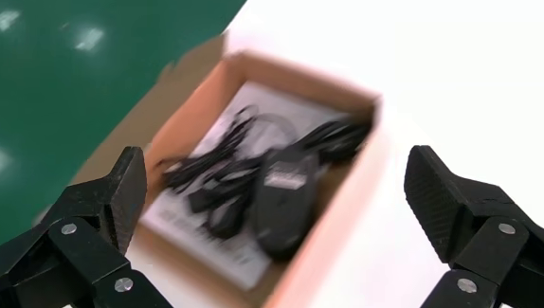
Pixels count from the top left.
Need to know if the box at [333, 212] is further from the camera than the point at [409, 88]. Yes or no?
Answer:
no
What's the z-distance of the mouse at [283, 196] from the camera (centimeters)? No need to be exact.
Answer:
37
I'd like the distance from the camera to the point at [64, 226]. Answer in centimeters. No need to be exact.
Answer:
10
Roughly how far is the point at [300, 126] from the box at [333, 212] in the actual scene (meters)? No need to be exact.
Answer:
0.12
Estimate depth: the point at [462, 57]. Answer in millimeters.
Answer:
468
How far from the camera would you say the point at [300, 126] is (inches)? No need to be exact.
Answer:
18
